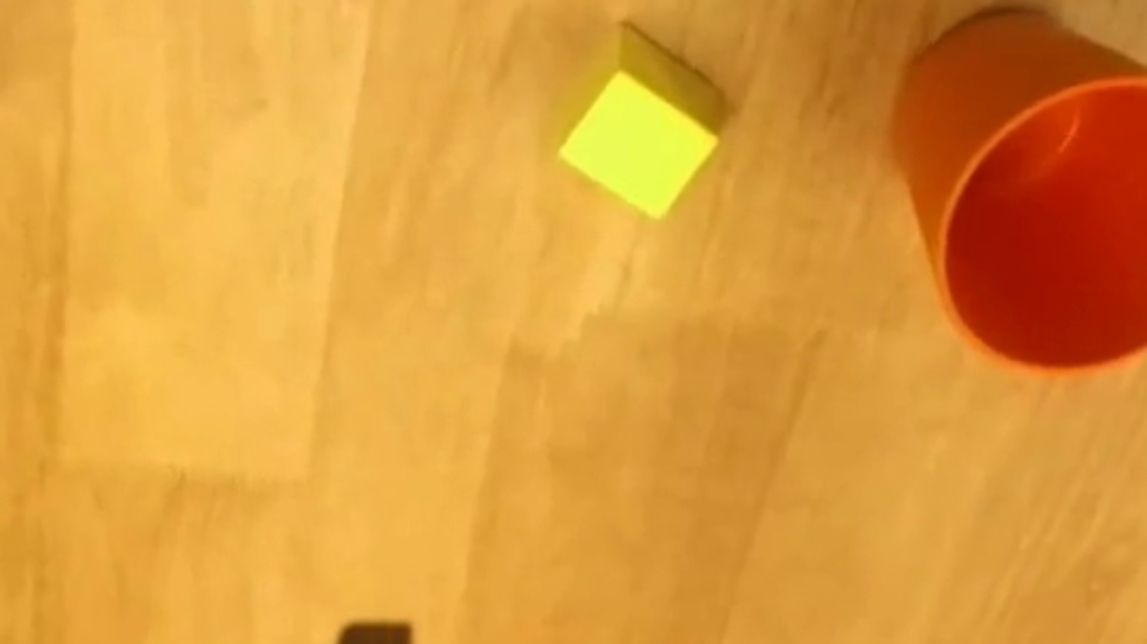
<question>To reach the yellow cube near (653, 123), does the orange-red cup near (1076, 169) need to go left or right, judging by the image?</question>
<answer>left</answer>
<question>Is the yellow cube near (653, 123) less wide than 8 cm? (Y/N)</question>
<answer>Y</answer>
